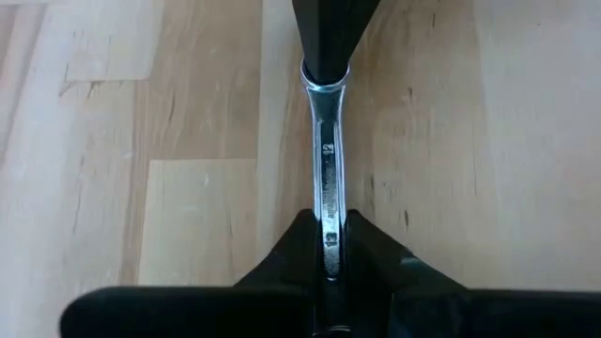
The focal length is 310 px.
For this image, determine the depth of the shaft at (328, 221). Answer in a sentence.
The shaft at (328, 221) has a depth from the camera of 8.3 centimeters.
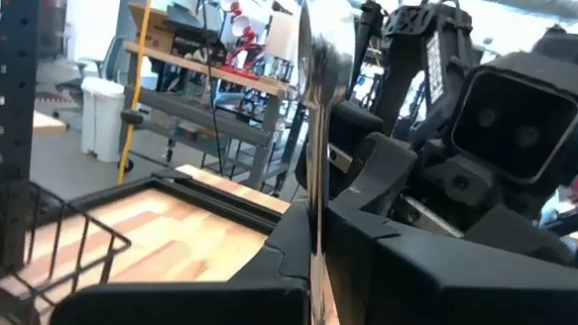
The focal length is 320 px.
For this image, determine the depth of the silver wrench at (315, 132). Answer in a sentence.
The silver wrench at (315, 132) has a depth from the camera of 9.7 centimeters.
